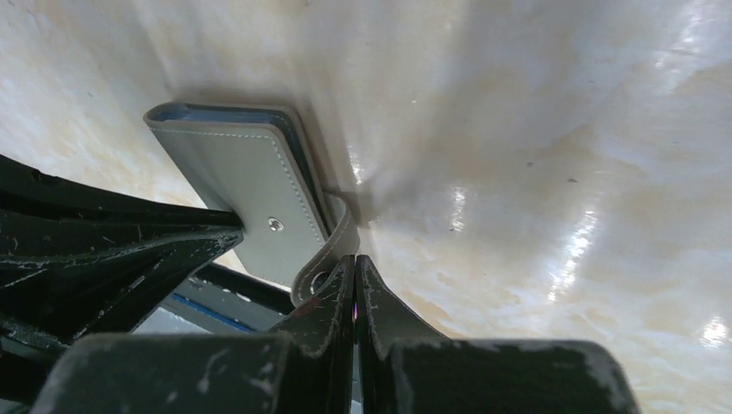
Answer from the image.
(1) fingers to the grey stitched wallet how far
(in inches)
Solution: 2.6
